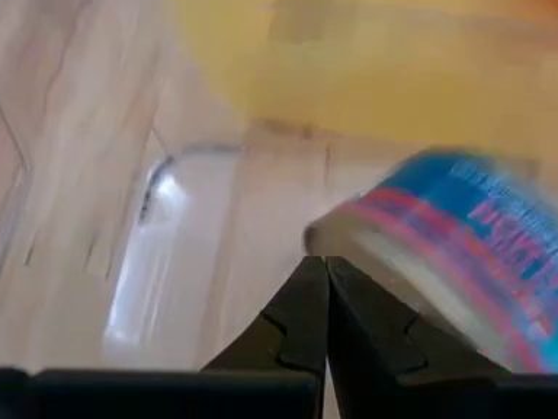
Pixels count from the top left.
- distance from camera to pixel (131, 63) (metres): 0.23
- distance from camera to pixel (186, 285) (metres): 0.20
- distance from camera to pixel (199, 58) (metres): 0.23
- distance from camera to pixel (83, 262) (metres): 0.20
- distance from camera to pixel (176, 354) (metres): 0.19
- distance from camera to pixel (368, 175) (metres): 0.21
